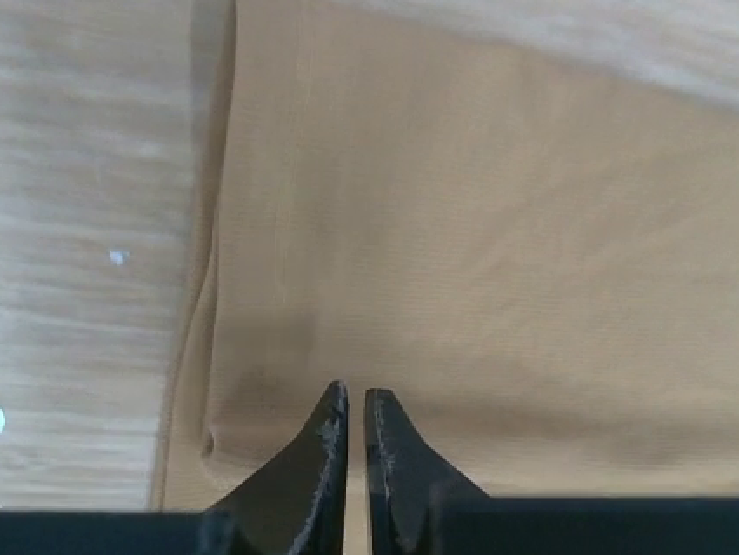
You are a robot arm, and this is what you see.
Checking: how far is the tan cloth located at x=548, y=228 from my camera right now?
The tan cloth located at x=548, y=228 is at a depth of 19.0 cm.
The surface at x=353, y=475 — depth?
The depth of the surface at x=353, y=475 is 19.0 cm.
Work out how far the surface at x=565, y=397 is from the camera's viewpoint.
Relative to the camera, the surface at x=565, y=397 sits at a depth of 20.3 cm.
Give me the depth of the surface at x=84, y=421.
Seen from the camera, the surface at x=84, y=421 lies at a depth of 17.2 cm.
